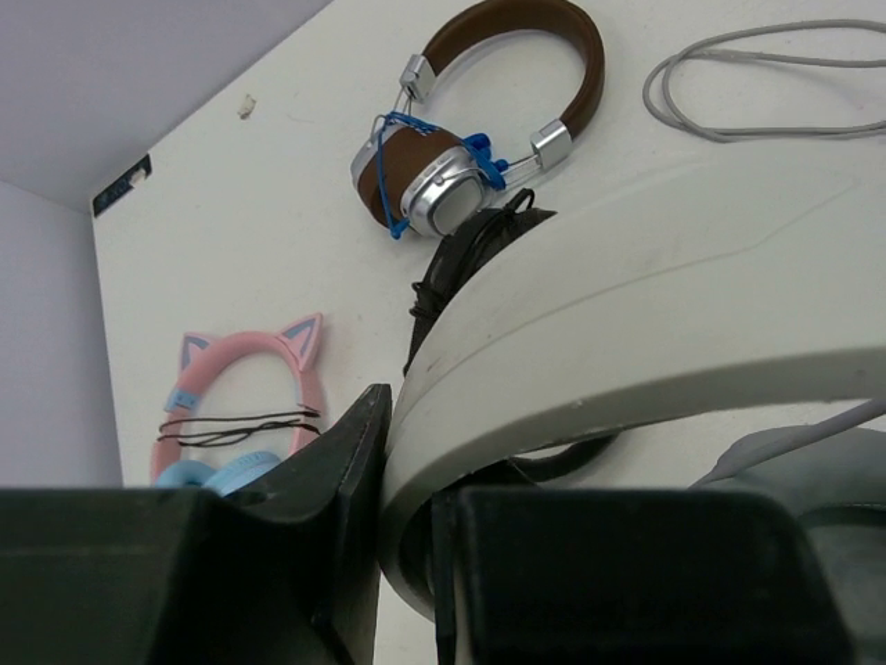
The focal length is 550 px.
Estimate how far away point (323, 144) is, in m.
0.537
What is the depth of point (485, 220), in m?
0.351
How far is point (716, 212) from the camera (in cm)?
6.4
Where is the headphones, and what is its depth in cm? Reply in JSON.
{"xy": [429, 173], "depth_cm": 38.6}
